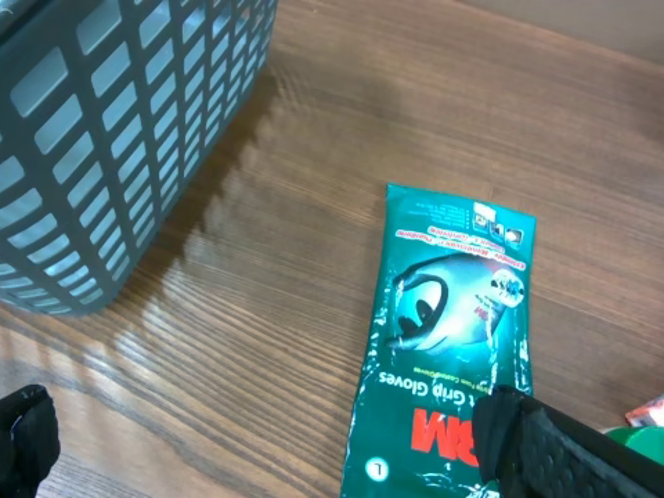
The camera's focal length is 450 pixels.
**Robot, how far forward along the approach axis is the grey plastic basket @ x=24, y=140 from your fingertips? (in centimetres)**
Still 9.6 centimetres.

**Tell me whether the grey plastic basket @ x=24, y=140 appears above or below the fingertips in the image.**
The grey plastic basket @ x=24, y=140 appears above the fingertips in the image.

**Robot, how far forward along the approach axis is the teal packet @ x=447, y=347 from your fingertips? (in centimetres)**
Still 21.3 centimetres.

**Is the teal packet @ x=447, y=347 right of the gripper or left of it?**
The teal packet @ x=447, y=347? right.

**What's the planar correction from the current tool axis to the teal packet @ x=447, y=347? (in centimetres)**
It's 13.9 centimetres right and 15.3 centimetres down.

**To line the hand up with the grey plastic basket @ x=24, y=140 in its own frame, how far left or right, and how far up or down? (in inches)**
It's 3.6 inches left and 1.4 inches up.

